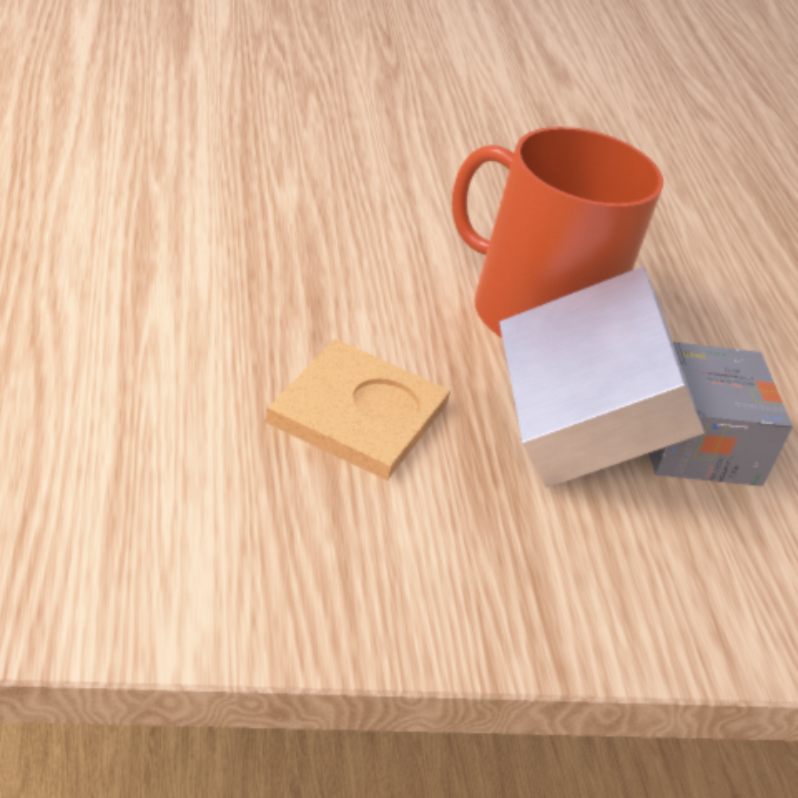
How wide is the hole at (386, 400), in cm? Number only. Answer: 4
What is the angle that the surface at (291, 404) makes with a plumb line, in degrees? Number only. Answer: 90
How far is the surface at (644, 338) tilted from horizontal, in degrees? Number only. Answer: 35
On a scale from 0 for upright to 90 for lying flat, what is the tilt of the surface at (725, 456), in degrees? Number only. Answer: 0
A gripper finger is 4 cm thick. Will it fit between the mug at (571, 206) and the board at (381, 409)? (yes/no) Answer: yes
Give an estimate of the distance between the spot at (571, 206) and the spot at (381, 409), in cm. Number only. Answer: 16
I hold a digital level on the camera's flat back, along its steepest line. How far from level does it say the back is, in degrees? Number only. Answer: 51
